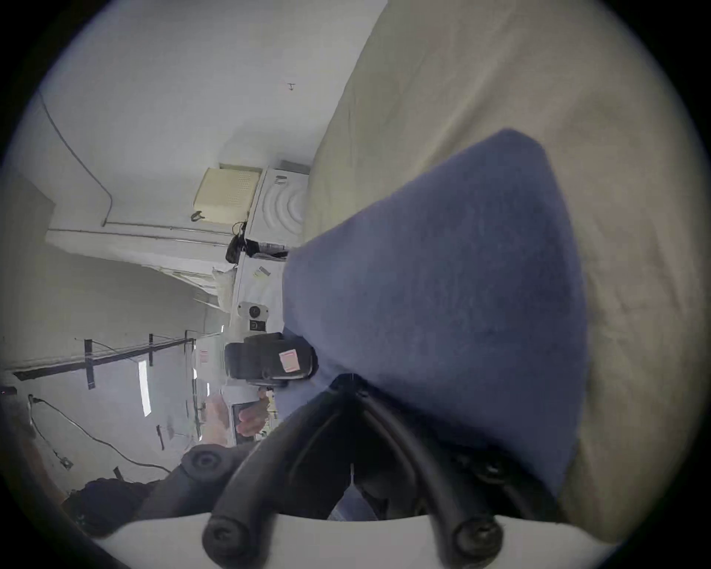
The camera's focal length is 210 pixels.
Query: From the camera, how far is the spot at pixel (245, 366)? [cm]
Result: approximately 17.1 centimetres
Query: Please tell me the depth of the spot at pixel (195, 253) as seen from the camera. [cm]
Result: approximately 172.1 centimetres
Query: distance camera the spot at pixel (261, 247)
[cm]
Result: approximately 117.8 centimetres
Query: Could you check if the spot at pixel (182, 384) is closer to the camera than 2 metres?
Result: no
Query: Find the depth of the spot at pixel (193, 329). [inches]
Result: approximately 142.3 inches
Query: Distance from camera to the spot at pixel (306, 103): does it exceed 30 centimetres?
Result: yes
